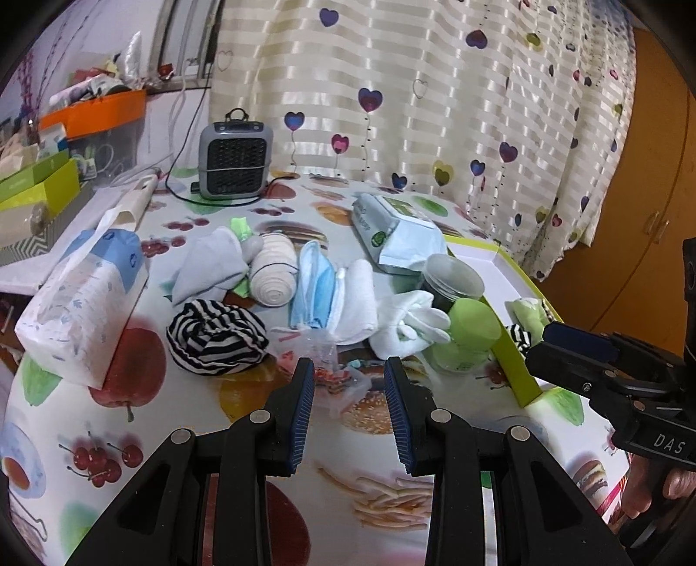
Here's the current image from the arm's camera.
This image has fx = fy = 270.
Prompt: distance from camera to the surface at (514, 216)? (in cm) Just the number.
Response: 76.7

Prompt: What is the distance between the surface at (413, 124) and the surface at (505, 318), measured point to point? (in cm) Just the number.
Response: 51.1

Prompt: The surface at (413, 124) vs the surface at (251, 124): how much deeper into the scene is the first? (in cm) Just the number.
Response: 22.2

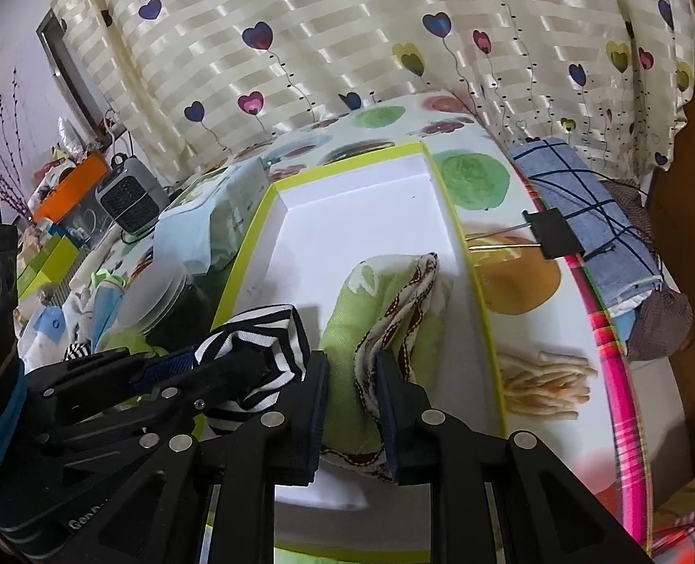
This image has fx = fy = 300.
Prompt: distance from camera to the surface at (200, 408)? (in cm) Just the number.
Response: 10.2

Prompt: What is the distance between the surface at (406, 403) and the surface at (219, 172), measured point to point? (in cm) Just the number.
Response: 30.6

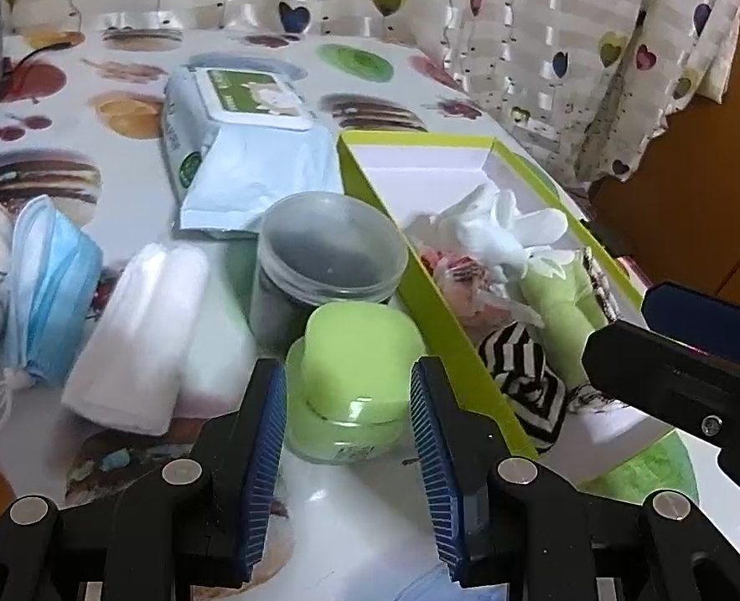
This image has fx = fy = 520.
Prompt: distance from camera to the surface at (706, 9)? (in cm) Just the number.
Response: 67.0

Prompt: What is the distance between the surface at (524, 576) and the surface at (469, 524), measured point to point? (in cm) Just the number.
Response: 1.6

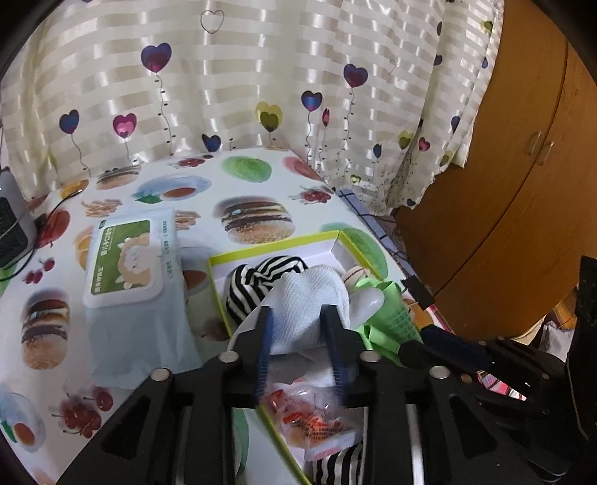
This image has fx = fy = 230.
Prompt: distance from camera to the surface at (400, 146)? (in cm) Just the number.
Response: 66.3

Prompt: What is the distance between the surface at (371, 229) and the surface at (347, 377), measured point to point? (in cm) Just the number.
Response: 59.1

